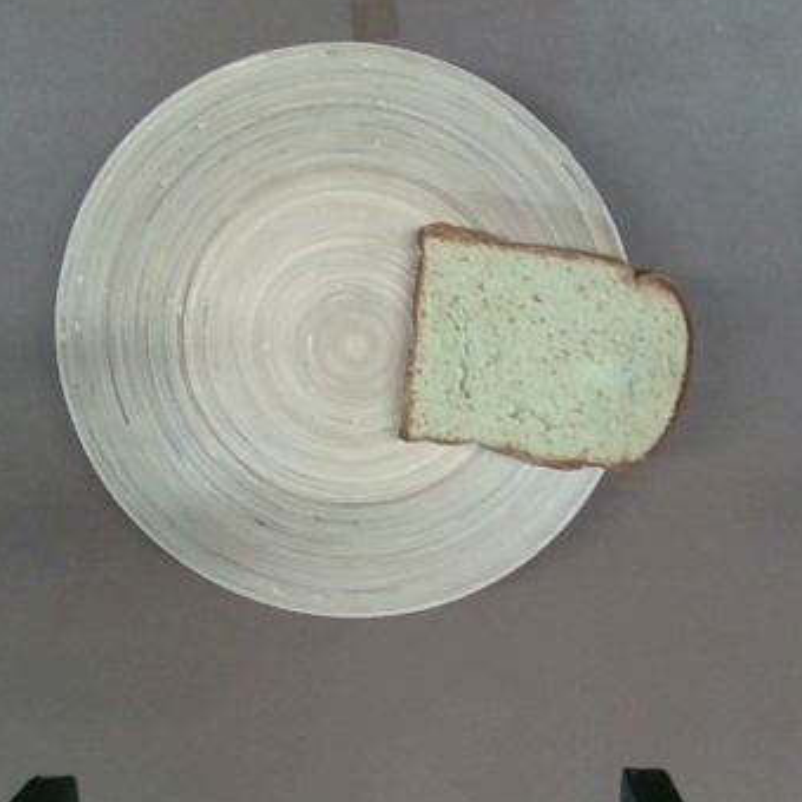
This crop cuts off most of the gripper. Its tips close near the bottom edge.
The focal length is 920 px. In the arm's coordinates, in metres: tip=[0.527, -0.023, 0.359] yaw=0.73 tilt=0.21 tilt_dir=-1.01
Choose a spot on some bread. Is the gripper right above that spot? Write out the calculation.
Bread: at (550, 352)
Going straight down, the gripper lands at: (415, 378)
Offset right in the picture ≈ 0.069 m
Offset up in the picture ≈ 0.016 m
Picture right, in the arm's axes = (cos(yaw), sin(yaw)) = (cos(0.73), sin(0.73)) = (0.745, 0.667)
Picture up, in the arm's axes = (-sin(yaw), cos(yaw)) = (-0.667, 0.745)
Move = offset right * picture right + offset up * picture up = 0.069 * (0.745, 0.667) + 0.016 * (-0.667, 0.745) = (0.041, 0.058) m
New position = tip + move = (0.527, -0.023) + (0.041, 0.058) = (0.568, 0.035) m
Length of the move = sqrt(0.041^2 + 0.058^2) = 0.071 m
Lined up (within 0.02 m)? 0.071 >= 0.02, so no
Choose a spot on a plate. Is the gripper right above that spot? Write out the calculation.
Plate: at (241, 255)
Going straight down, the gripper lands at: (415, 378)
Offset right in the picture ≈ -0.093 m
Offset up in the picture ≈ 0.064 m
Picture right, in the arm's axes = (cos(yaw), sin(yaw)) = (cos(0.73), sin(0.73)) = (0.745, 0.667)
Picture up, in the arm's axes = (-sin(yaw), cos(yaw)) = (-0.667, 0.745)
Move = offset right * picture right + offset up * picture up = -0.093 * (0.745, 0.667) + 0.064 * (-0.667, 0.745) = (-0.112, -0.014) m
New position = tip + move = (0.527, -0.023) + (-0.112, -0.014) = (0.415, -0.037) m
Length of the move = sqrt((-0.112)^2 + (-0.014)^2) = 0.113 m
Lined up (within 0.02 m)? 0.113 >= 0.02, so no
